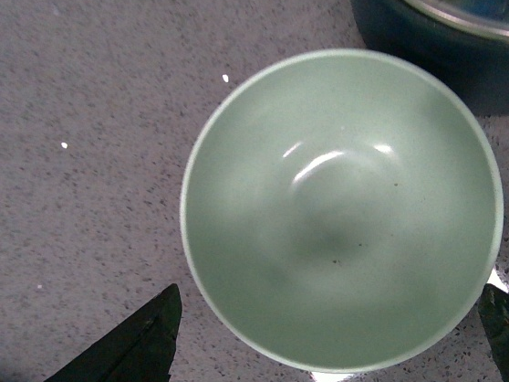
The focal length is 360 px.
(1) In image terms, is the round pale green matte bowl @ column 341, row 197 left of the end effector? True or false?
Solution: False.
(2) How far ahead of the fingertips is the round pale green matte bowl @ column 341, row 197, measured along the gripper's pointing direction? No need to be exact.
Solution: 0.10 m.
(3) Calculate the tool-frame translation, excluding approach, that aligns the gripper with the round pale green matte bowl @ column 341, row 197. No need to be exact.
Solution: Right 0.02 m; down 0.02 m.
